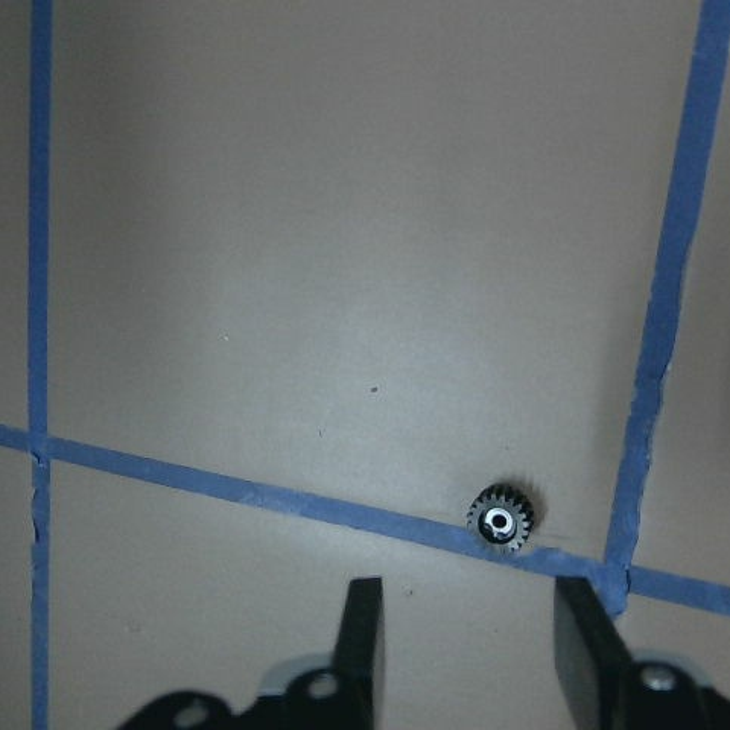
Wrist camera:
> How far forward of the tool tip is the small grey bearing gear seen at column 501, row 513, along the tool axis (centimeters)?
7.9 centimeters
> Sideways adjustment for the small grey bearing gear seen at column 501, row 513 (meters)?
0.017 meters to the right
